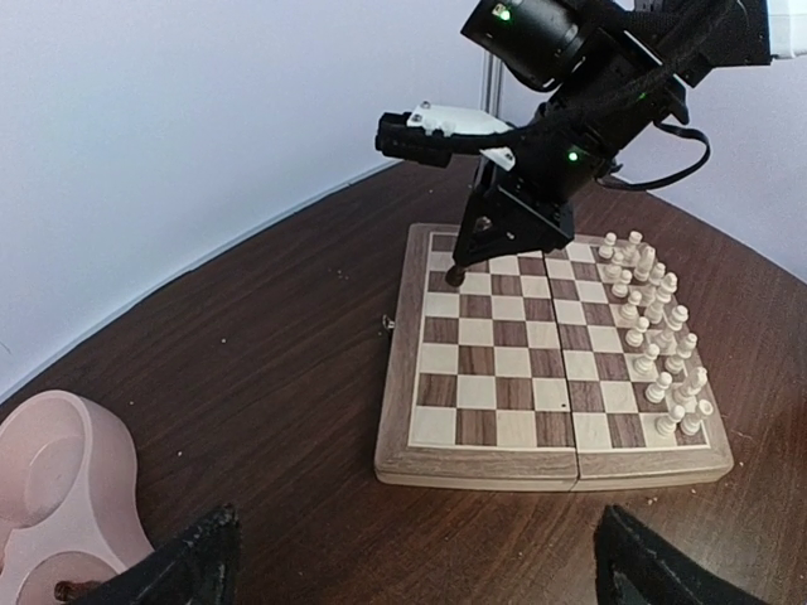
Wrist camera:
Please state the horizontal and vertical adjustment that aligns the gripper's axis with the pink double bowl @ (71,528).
left by 24.0 cm / down by 13.1 cm

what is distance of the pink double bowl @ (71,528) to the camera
about 20.1 cm

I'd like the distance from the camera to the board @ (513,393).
about 31.7 cm

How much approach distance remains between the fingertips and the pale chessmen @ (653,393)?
about 19.0 cm

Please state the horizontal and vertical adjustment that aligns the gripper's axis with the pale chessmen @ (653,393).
right by 19.1 cm / down by 9.7 cm

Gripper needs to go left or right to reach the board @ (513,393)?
right

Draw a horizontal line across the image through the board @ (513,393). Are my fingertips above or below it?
below

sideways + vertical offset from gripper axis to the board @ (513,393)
right by 7.3 cm / down by 9.9 cm

